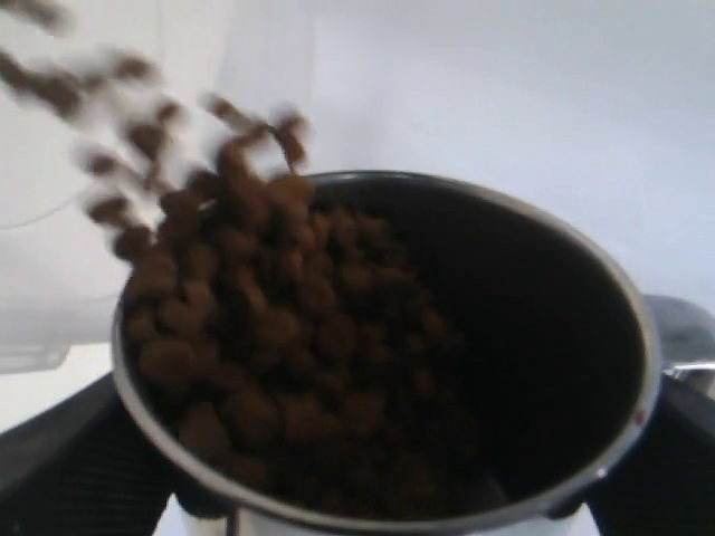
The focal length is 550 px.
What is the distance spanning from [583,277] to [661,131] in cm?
21.3

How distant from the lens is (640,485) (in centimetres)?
8.4

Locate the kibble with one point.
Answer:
(280, 347)

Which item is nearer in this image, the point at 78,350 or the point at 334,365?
the point at 334,365

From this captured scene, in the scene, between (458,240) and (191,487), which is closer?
(191,487)

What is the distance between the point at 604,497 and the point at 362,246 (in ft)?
0.213

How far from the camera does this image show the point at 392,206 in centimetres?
12.2

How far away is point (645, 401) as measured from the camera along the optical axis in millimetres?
78

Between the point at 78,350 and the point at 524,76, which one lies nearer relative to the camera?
the point at 524,76

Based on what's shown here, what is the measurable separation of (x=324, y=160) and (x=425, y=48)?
0.092m

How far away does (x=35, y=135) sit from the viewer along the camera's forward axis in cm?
27.2

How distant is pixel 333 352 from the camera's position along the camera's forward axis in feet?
0.338

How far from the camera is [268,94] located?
14.46 inches

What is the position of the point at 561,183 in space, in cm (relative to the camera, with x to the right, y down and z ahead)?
(11.0, -3.4, 29.8)

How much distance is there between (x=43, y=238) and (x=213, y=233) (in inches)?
9.54

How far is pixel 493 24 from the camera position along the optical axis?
30.2 cm

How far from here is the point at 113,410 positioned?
3.15 inches

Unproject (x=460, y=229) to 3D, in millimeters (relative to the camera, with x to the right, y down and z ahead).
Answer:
(23, -4, 120)

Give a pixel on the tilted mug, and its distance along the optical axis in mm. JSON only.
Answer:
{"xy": [547, 370], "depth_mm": 110}
